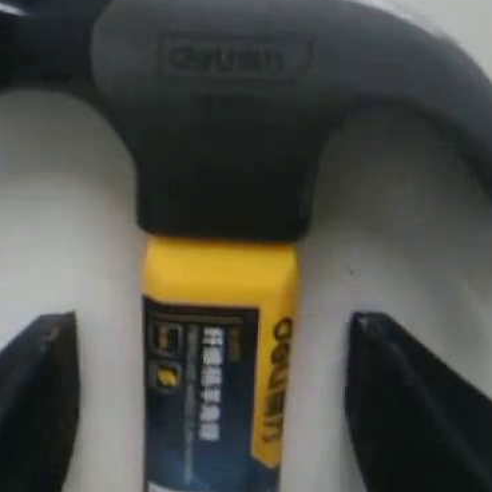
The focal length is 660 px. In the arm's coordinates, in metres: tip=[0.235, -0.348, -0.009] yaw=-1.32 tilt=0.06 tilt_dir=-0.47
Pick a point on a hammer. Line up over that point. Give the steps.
Hammer: at (225, 68)
Going straight down, the gripper lands at: (218, 361)
Gap right in the image ~ 0.000 m
Gap up in the image ~ 0.055 m
Image right, in the arm's axes = (cos(yaw), sin(yaw)) = (cos(-1.32), sin(-1.32)) = (0.248, -0.969)
Image up, in the arm's axes = (-sin(yaw), cos(yaw)) = (0.969, 0.248)
Move = gap right * image right + gap up * image up = 0.000 * (0.248, -0.969) + 0.055 * (0.969, 0.248) = (0.053, 0.014) m
Target = tip + move = (0.235, -0.348) + (0.053, 0.014) = (0.288, -0.334) m
Distance to move = sqrt(0.053**2 + 0.014**2) = 0.055 m
Lined up before the move (within 0.02 m)? 0.055 >= 0.02, so no
